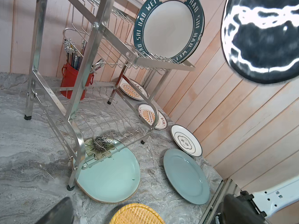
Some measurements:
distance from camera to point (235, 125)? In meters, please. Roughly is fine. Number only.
0.77

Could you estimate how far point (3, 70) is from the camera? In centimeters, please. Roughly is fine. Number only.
51

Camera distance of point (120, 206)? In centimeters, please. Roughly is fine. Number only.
39

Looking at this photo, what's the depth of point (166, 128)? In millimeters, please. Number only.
794

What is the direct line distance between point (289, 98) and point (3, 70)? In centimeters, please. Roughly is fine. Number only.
110

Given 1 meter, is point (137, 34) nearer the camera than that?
Yes

